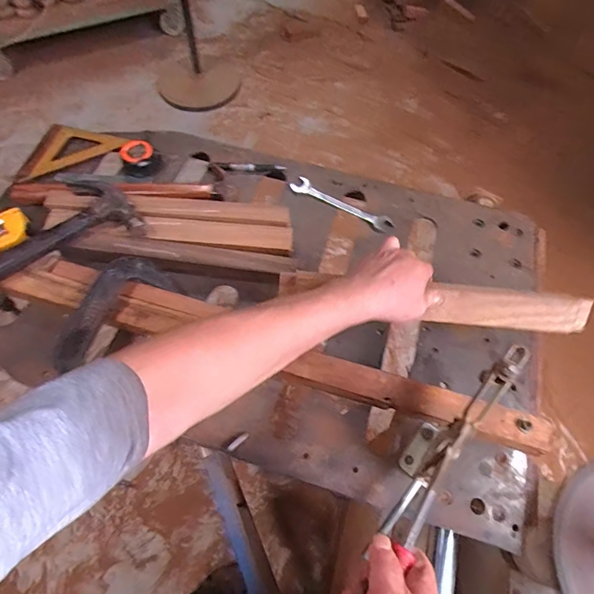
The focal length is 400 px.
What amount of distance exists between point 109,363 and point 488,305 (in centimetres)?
42.1

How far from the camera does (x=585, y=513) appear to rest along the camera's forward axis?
18.43 inches

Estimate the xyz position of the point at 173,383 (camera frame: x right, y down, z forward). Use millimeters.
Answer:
(-95, 67, 310)

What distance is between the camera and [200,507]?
46.14 inches

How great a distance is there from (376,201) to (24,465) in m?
0.604

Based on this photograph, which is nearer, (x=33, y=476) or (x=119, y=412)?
(x=33, y=476)

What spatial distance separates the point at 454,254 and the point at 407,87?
5.257 feet

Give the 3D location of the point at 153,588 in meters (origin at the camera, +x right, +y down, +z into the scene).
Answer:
(-0.393, 0.798, 1.101)

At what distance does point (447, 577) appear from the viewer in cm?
52.5

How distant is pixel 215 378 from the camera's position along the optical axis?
328mm

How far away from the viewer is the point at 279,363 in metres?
0.371

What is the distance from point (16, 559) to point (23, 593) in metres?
1.239

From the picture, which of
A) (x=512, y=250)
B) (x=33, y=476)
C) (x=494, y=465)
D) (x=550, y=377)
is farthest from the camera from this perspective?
(x=550, y=377)

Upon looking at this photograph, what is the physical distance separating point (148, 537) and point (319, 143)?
1.620m

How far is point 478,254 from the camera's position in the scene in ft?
2.155

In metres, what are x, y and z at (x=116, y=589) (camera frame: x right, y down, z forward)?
(-0.489, 0.792, 1.089)

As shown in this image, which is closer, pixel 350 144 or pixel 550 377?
pixel 550 377

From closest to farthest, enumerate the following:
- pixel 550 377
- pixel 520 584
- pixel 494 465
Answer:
1. pixel 494 465
2. pixel 520 584
3. pixel 550 377

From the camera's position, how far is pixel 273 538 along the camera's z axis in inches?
46.08

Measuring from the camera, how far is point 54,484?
0.770 ft

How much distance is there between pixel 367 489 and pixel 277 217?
419 millimetres

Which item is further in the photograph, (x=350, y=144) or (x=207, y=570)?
(x=350, y=144)

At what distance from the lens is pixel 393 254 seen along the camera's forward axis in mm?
452
